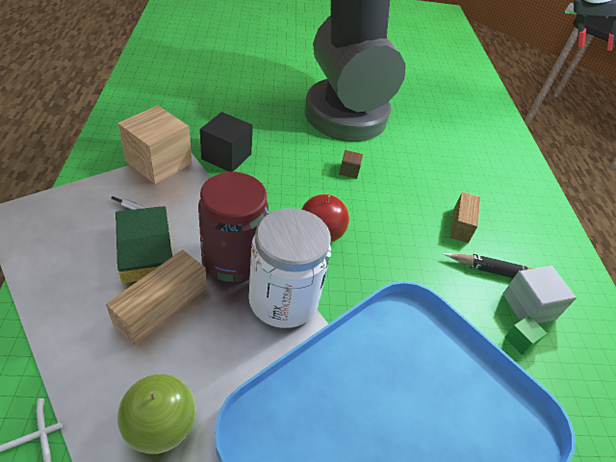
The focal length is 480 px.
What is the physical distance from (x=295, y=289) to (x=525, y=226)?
38.5 cm

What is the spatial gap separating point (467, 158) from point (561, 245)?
19.7 centimetres

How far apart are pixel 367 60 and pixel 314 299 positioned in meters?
0.358

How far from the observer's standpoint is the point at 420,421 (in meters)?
0.451

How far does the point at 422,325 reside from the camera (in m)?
0.525

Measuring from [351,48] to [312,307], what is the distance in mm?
370

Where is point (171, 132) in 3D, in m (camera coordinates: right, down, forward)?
(-0.173, -0.126, 0.605)

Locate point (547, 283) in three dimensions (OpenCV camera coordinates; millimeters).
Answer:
(268, 59, 533)

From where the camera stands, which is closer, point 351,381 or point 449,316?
point 351,381

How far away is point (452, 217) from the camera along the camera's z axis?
0.654 m

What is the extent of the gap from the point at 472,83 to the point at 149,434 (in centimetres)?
83.7

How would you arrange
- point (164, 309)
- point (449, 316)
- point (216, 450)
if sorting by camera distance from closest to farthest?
point (216, 450) < point (164, 309) < point (449, 316)

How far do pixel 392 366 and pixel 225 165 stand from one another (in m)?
0.350

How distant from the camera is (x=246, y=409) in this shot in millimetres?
439

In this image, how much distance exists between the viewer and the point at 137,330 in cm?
46.0

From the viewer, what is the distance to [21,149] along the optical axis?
1584mm

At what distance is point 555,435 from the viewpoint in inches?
18.04

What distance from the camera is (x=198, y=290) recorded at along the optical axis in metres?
0.515

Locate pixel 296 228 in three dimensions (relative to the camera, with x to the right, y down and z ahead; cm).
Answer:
(-1.1, -0.2, 45.2)

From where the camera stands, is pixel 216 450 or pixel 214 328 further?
pixel 214 328

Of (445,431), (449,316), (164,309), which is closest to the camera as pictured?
(445,431)

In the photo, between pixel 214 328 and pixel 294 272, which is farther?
pixel 214 328

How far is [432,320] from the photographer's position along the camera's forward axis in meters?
0.531
